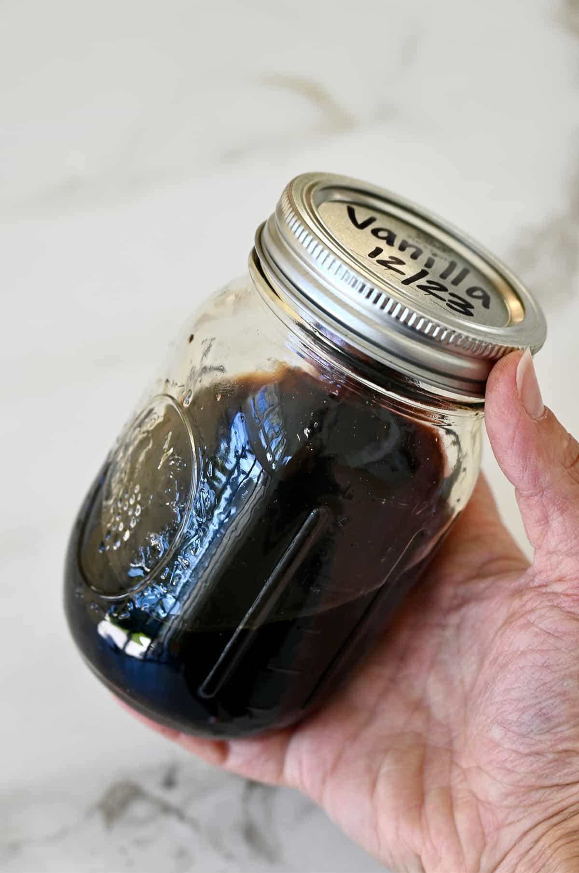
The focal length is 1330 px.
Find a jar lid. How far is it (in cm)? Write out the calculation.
Pixel: (395, 283)
Edge pixels: (274, 215), (533, 351)
Apparent span = sqrt((533 - 274)**2 + (351 - 215)**2) = 293 px
Actual span ~ 6.6 cm
Depth = focal length * actual span / apparent span = 1330 * 6.6 / 293 = 30.0 cm
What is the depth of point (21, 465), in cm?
41.5
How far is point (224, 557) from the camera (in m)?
0.310
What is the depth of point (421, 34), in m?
0.439
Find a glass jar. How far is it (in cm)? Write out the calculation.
Pixel: (292, 462)
Edge pixels: (147, 715), (436, 222)
Apparent span = sqrt((436 - 147)**2 + (715 - 222)**2) = 571 px
Actual span ~ 13.4 cm
Depth = focal length * actual span / apparent span = 1330 * 13.4 / 571 = 31.2 cm
